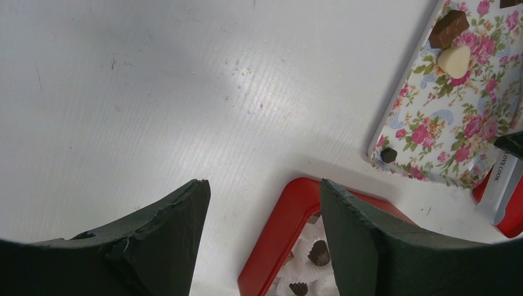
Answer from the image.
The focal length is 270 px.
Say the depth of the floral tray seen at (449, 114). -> Roughly 0.332 metres from the viewpoint.
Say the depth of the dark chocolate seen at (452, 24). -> Roughly 0.269 metres from the viewpoint.
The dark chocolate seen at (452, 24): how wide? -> The dark chocolate seen at (452, 24): about 0.024 metres.
